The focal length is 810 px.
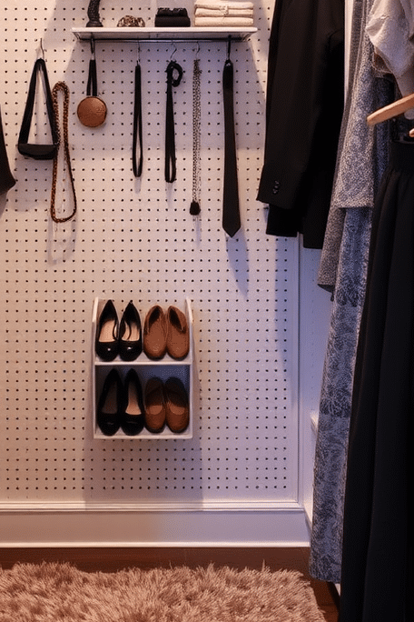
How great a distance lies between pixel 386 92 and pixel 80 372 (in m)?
1.55

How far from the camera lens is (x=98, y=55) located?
2739 mm

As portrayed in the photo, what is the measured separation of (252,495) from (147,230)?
102 cm

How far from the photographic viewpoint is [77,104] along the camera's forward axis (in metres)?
2.77

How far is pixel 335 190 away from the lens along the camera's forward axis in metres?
2.04

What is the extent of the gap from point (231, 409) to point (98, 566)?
691 mm

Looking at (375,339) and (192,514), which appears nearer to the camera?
(375,339)

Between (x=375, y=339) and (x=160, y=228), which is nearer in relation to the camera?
(x=375, y=339)

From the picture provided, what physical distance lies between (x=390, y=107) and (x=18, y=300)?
1.65m

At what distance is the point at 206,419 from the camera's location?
3031 millimetres

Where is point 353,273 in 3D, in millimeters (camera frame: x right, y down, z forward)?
(365, -99, 2074)

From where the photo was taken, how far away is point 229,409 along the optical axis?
303cm

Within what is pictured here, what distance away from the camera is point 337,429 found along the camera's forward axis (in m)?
2.19

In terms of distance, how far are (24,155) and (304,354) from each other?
1221 millimetres

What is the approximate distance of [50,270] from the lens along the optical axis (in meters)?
2.88

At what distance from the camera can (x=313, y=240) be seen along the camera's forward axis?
8.34 feet

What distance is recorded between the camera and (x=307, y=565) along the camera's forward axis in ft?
9.79

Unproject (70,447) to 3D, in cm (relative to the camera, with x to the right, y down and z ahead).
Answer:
(-50, 48, 301)

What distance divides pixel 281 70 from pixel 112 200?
0.77m

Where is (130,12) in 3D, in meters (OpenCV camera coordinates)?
(-0.27, -1.04, 2.72)

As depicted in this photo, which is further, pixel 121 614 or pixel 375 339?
pixel 121 614
